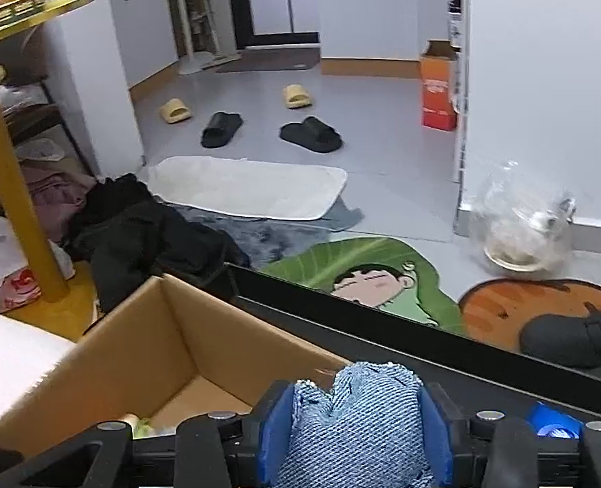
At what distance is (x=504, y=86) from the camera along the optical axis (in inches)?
37.90

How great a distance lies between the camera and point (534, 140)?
100.1 centimetres

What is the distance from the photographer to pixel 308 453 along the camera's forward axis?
115 millimetres

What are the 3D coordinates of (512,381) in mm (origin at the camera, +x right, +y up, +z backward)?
(136, -89, -299)

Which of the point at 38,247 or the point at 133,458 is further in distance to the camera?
the point at 38,247

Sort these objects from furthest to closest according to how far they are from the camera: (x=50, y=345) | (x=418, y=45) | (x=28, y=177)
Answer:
1. (x=418, y=45)
2. (x=28, y=177)
3. (x=50, y=345)

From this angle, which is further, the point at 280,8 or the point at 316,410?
the point at 280,8

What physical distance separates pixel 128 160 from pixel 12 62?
582 mm

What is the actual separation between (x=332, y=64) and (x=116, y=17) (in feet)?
3.490

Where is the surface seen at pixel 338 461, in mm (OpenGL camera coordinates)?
(8, -51, -113)

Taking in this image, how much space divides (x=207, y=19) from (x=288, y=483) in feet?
9.969

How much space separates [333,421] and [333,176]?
4.531 feet

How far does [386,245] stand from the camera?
1.196 meters

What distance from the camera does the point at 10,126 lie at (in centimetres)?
118.0

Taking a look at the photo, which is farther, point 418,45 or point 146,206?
point 418,45

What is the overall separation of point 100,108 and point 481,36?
1.142 metres

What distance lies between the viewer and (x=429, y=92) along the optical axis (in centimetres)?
164.3

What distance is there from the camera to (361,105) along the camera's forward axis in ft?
6.338

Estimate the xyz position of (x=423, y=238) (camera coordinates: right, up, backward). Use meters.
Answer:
(0.296, 0.015, -1.200)

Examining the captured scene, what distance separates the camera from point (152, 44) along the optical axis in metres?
2.427

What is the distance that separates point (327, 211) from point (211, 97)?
1194mm

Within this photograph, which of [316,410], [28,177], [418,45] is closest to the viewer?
[316,410]

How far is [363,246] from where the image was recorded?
3.940 ft
